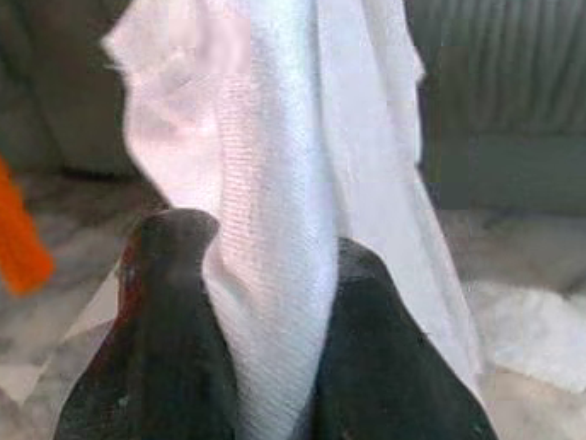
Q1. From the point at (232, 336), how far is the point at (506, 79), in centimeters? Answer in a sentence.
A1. The 3D distance between the point at (232, 336) and the point at (506, 79) comes to 77.4 centimetres.

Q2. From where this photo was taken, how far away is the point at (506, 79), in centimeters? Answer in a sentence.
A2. The picture puts the point at (506, 79) at a depth of 78.2 centimetres.

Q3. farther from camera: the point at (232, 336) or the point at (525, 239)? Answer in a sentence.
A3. Out of the point at (232, 336) and the point at (525, 239), the one further from the camera is the point at (525, 239).

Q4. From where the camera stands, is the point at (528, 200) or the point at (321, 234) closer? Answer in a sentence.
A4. Of the point at (321, 234) and the point at (528, 200), the one nearer the lens is the point at (321, 234).

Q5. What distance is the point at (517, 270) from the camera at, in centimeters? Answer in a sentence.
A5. The camera sees the point at (517, 270) at a depth of 98.9 centimetres.

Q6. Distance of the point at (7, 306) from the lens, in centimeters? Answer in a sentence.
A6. The camera's distance to the point at (7, 306) comes out to 104.8 centimetres.

